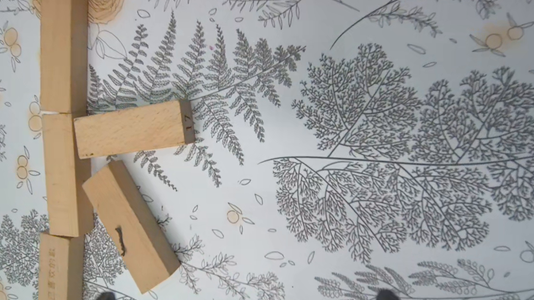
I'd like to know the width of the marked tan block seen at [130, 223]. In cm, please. 3.0 cm
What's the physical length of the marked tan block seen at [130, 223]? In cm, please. 7.5 cm
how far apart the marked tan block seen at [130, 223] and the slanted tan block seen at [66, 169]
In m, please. 0.055 m
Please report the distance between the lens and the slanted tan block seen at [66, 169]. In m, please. 0.210 m
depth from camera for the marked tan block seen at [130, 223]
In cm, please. 20.0 cm
